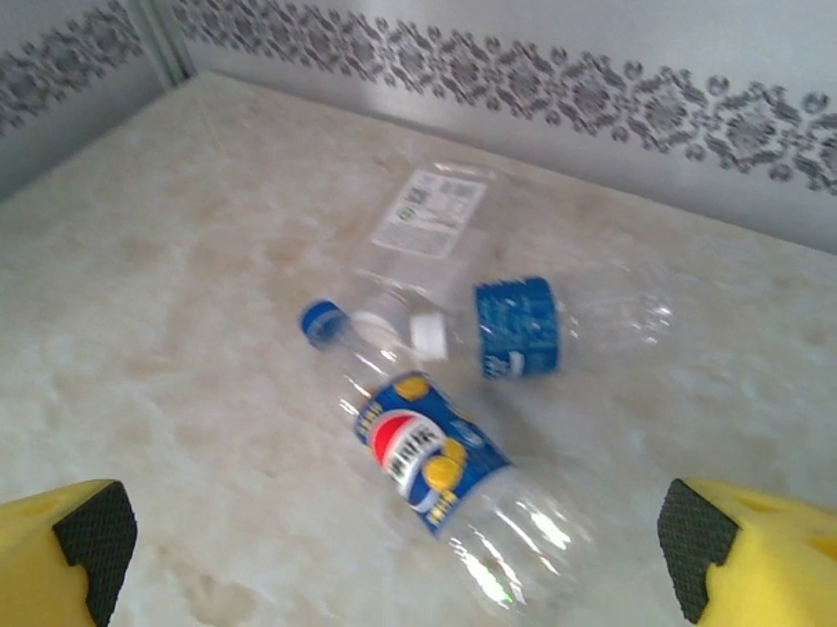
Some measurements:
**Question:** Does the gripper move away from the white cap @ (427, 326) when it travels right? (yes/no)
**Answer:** No.

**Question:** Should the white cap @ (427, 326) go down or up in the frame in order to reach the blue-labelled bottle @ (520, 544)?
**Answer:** Down.

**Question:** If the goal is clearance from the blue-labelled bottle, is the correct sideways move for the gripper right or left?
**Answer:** Left.

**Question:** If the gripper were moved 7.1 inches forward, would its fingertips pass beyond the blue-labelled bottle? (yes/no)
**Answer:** Yes.

